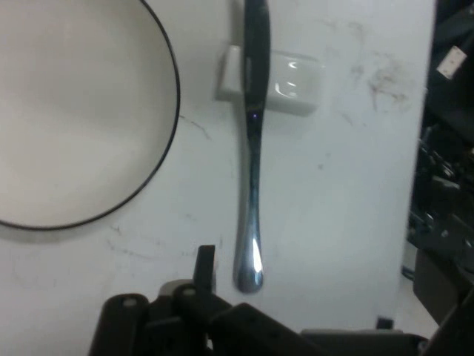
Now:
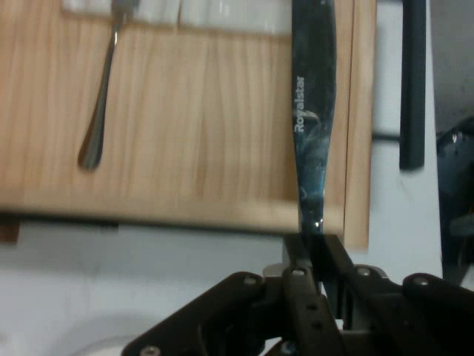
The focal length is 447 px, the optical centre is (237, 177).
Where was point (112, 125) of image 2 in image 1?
out of view
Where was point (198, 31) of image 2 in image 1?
out of view
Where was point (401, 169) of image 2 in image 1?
out of view
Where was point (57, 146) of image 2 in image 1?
out of view
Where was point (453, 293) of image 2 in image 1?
on the gripper
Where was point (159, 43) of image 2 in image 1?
out of view
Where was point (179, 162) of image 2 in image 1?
out of view
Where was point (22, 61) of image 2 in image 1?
out of view
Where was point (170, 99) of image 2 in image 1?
out of view
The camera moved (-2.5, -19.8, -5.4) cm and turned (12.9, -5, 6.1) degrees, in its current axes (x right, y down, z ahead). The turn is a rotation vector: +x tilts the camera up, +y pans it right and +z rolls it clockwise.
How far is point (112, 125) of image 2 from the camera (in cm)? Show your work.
Match in image 1: out of view, so can't triangulate
Estimated depth ≈ 40.8 cm
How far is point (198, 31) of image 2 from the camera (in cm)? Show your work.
Match in image 1: out of view, so can't triangulate
Estimated depth ≈ 42.1 cm
